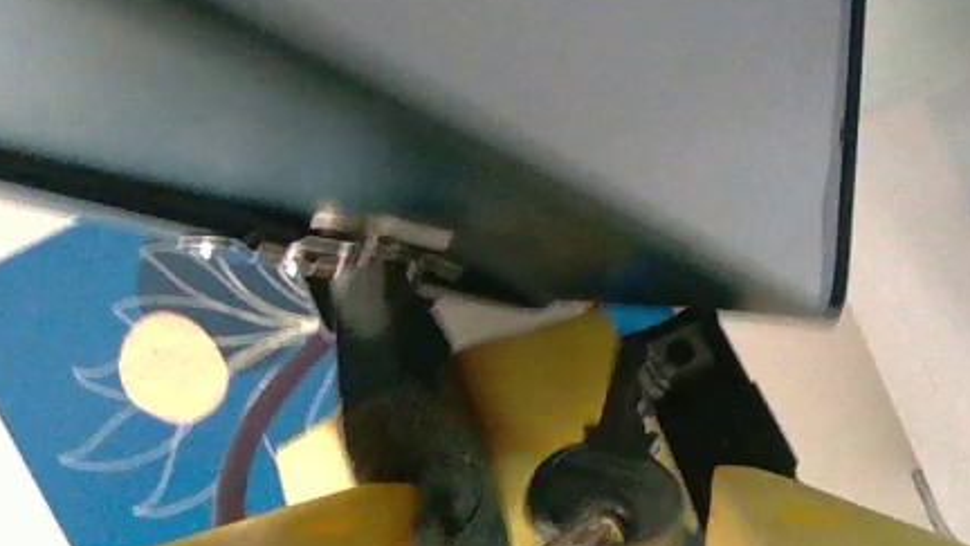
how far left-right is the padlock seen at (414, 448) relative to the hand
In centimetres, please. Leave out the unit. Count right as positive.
-1.7
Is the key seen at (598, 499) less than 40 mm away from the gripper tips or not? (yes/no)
yes
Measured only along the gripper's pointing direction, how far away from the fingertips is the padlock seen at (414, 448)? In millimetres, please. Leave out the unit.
8
